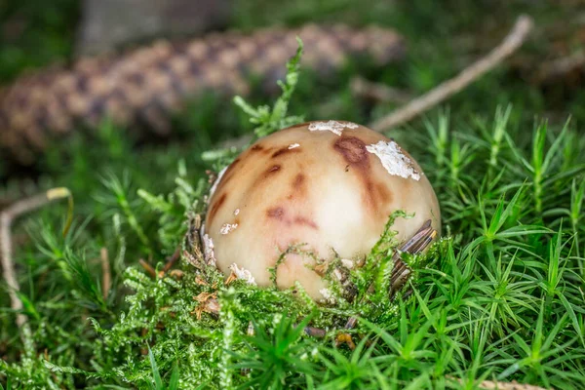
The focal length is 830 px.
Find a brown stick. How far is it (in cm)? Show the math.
Location: (459, 79)
Endpoints: (377, 130), (531, 28)
Size in the image = √((531 - 377)² + (130 - 28)²) = 185 px
Real size ≈ 5.3 cm
Depth = focal length · real size / size in the image = 830 · 5.3 / 185 = 23.8 cm
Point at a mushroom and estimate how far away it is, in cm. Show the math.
Location: (313, 201)
Endpoints: (206, 234), (420, 170)
Size in the image = √((420 - 206)² + (234 - 170)²) = 223 px
Real size ≈ 4.5 cm
Depth = focal length · real size / size in the image = 830 · 4.5 / 223 = 16.7 cm
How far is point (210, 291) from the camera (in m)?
0.170
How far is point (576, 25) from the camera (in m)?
0.273
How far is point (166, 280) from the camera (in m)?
0.176
